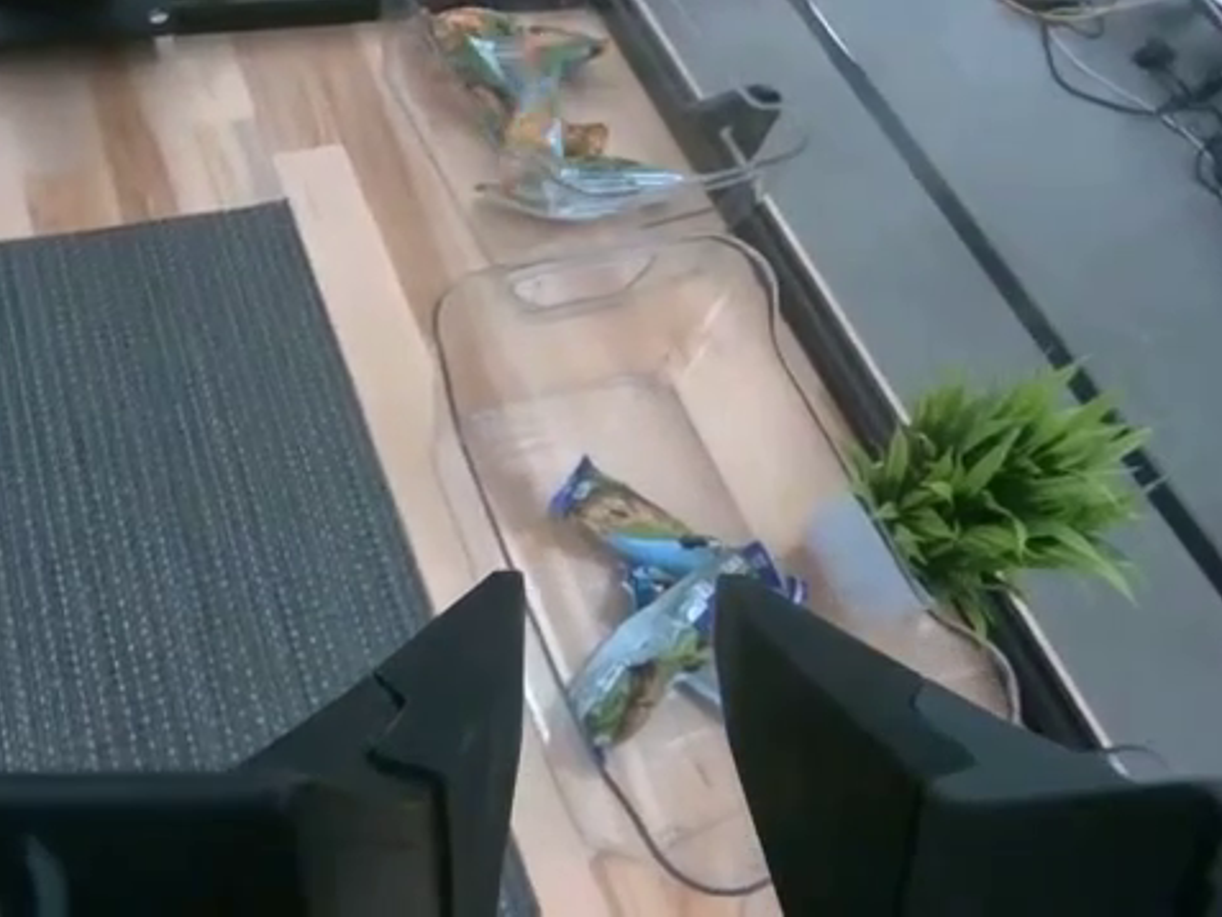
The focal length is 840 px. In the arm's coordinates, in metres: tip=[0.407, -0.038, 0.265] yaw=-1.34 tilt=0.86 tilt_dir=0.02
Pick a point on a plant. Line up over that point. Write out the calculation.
Plant: at (992, 490)
Going straight down, the gripper lands at: (413, 802)
Gap right in the image ≈ 0.216 m
Gap up in the image ≈ 0.115 m
Image right, in the arm's axes = (cos(yaw), sin(yaw)) = (cos(-1.34), sin(-1.34)) = (0.229, -0.973)
Image up, in the arm's axes = (-sin(yaw), cos(yaw)) = (0.973, 0.229)
Move = gap right * image right + gap up * image up = 0.216 * (0.229, -0.973) + 0.115 * (0.973, 0.229) = (0.161, -0.184) m
Goal = tip + move = (0.407, -0.038) + (0.161, -0.184) = (0.568, -0.222) m
Distance to move = sqrt(0.161^2 + (-0.184)^2) = 0.244 m
Lined up already (within 0.02 m)? 0.244 >= 0.02, so no
